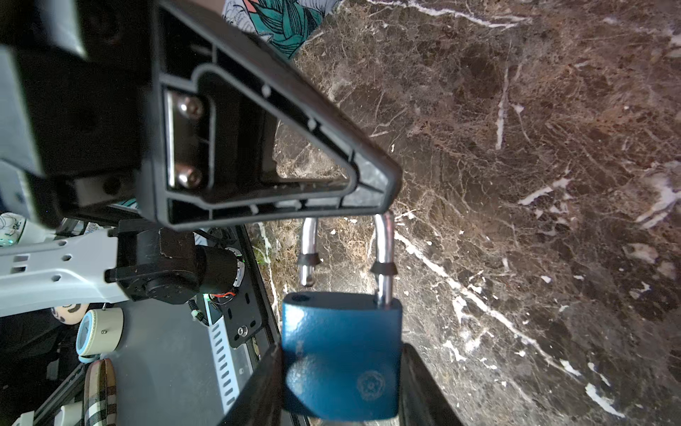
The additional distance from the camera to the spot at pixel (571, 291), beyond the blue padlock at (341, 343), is 104 millimeters.
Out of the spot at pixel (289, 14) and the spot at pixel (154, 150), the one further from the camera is the spot at pixel (289, 14).
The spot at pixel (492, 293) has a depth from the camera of 211 millimeters.
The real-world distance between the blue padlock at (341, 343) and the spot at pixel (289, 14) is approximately 539 millimeters.
